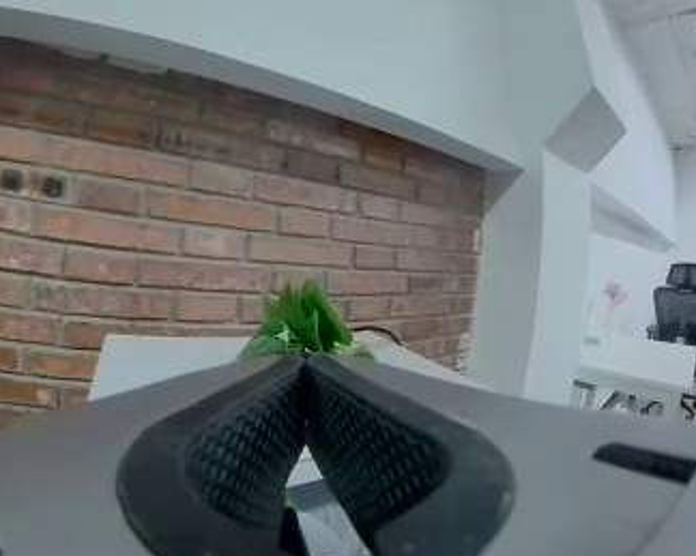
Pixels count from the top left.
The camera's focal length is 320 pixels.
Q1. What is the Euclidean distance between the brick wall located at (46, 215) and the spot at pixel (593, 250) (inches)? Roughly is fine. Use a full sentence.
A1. In the real scene, the brick wall located at (46, 215) and the spot at pixel (593, 250) are separated by 90 inches, point to point.

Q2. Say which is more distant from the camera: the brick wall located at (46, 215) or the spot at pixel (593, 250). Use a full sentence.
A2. Given the brick wall located at (46, 215) and the spot at pixel (593, 250), the farther one from the lens is the spot at pixel (593, 250).

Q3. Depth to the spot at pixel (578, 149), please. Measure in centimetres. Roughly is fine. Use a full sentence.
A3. In this image, the depth of the spot at pixel (578, 149) is roughly 85 centimetres.

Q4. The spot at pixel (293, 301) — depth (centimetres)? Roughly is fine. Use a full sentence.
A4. In camera coordinates, the spot at pixel (293, 301) has a depth of 33 centimetres.

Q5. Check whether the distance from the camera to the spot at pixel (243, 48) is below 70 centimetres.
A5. Yep.

